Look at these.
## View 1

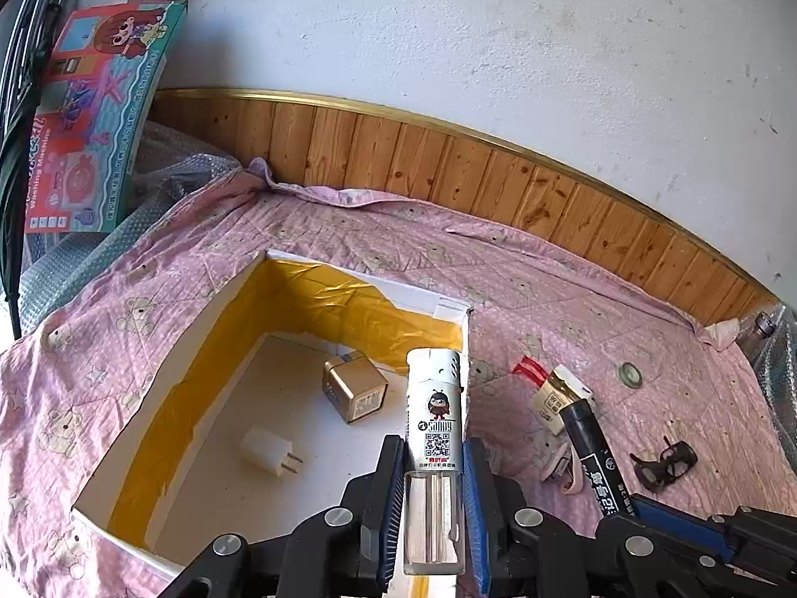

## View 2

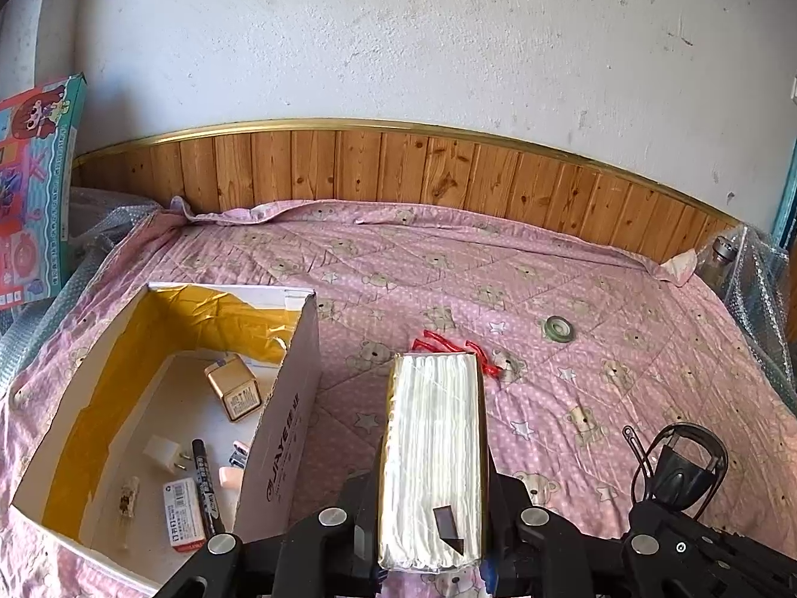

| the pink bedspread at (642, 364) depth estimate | 0.531 m. |
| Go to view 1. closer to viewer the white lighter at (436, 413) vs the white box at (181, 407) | The white lighter. |
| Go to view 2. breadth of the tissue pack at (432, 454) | 0.024 m. |
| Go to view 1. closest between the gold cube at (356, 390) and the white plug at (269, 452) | The white plug. |
